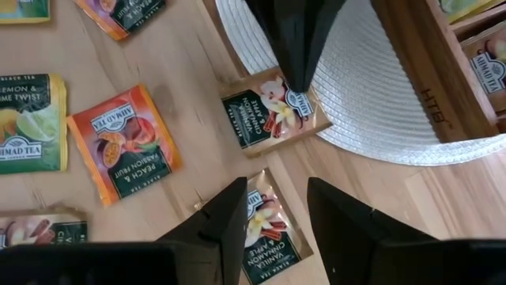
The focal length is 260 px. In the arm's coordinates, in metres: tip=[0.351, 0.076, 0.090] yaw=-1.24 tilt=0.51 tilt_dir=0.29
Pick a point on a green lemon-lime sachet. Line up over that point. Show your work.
Green lemon-lime sachet: at (28, 123)
Spot straight below the gripper: (267, 184)
Offset right in the picture ≈ -0.181 m
Offset up in the picture ≈ 0.045 m
Picture right, in the arm's axes = (cos(yaw), sin(yaw)) = (cos(-1.24), sin(-1.24)) = (0.325, -0.946)
Picture up, in the arm's axes = (-sin(yaw), cos(yaw)) = (0.946, 0.325)
Move = offset right × picture right + offset up × picture up = -0.181 × (0.325, -0.946) + 0.045 × (0.946, 0.325) = (-0.016, 0.186) m
New position = tip + move = (0.351, 0.076) + (-0.016, 0.186) = (0.335, 0.262) m
Length of the move = √((-0.016)² + 0.186²) = 0.187 m
Lined up to begin with (within 0.02 m)? 0.187 ≥ 0.02, so no
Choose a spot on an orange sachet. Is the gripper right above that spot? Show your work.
Orange sachet: at (126, 146)
Spot straight below the gripper: (267, 184)
Offset right in the picture ≈ -0.110 m
Offset up in the picture ≈ 0.028 m
Picture right, in the arm's axes = (cos(yaw), sin(yaw)) = (cos(-1.24), sin(-1.24)) = (0.325, -0.946)
Picture up, in the arm's axes = (-sin(yaw), cos(yaw)) = (0.946, 0.325)
Move = offset right × picture right + offset up × picture up = -0.110 × (0.325, -0.946) + 0.028 × (0.946, 0.325) = (-0.009, 0.113) m
New position = tip + move = (0.351, 0.076) + (-0.009, 0.113) = (0.342, 0.189) m
Length of the move = √((-0.009)² + 0.113²) = 0.113 m
Lined up (within 0.02 m)? 0.113 ≥ 0.02, so no
